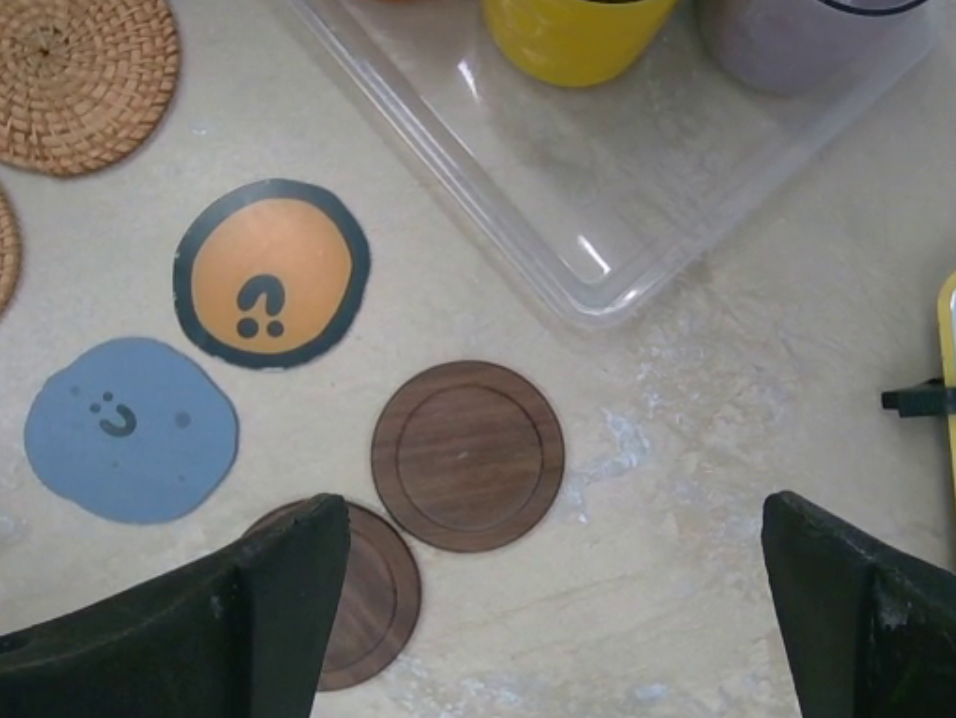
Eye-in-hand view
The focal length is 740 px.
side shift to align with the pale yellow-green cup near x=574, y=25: 0.007 m right
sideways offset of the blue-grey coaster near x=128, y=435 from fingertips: 0.194 m left
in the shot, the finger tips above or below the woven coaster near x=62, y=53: below
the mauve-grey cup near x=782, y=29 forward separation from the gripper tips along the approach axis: 0.239 m
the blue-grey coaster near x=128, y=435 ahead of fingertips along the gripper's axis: 0.123 m
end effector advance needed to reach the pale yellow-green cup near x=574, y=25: 0.220 m
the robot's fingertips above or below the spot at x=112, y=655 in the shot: above
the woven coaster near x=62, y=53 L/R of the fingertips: left
